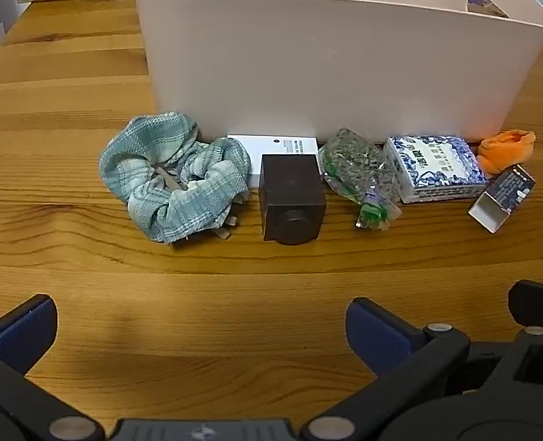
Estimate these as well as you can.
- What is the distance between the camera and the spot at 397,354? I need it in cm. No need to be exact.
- Around 11 centimeters
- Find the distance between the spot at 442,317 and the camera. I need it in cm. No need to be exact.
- Around 23 centimeters
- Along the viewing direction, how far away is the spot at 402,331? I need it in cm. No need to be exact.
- Around 11 centimeters
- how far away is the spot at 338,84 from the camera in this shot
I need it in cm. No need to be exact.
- Around 25 centimeters
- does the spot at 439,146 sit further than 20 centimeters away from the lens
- Yes
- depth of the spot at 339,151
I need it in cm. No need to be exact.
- Around 26 centimeters
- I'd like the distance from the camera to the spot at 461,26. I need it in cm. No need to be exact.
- Around 23 centimeters
